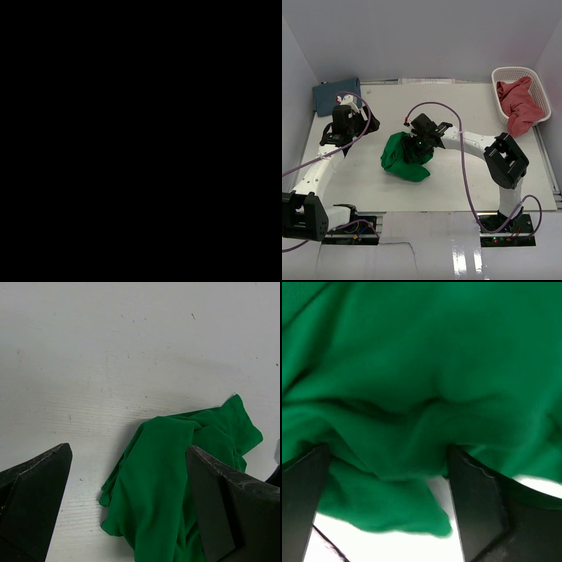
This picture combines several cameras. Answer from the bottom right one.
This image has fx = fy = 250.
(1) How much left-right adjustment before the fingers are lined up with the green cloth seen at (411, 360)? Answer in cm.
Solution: It comes to 1.3cm to the right.
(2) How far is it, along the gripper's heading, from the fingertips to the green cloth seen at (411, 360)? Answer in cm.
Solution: Approximately 2.2cm.
